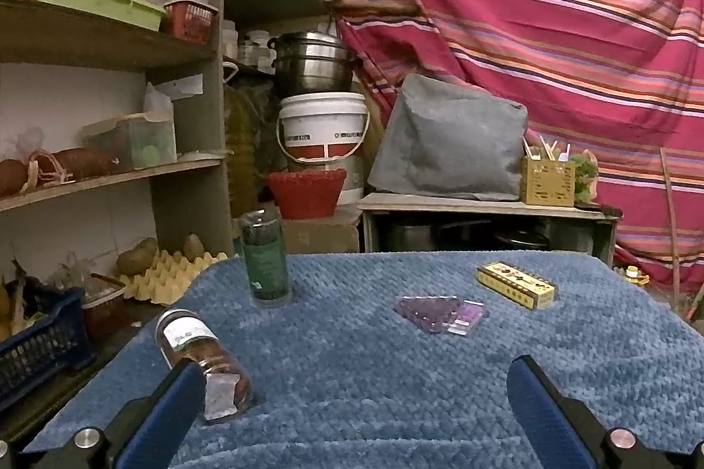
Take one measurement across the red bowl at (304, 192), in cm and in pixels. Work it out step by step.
Real size ≈ 19.0 cm
Opposite edges: (272, 196), (341, 191)
Size in pixels = √((341 − 272)² + (196 − 191)²) = 69 px
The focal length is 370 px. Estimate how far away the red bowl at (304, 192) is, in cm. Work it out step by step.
Depth = focal length × real size ÷ size in pixels = 370 × 19.0 ÷ 69 = 101.9 cm
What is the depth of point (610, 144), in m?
1.15
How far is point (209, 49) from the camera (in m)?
0.78
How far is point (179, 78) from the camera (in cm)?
84.3
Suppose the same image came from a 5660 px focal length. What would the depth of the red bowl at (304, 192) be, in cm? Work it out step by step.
Depth = focal length × real size ÷ size in pixels = 5660 × 19.0 ÷ 69 = 1558.6 cm
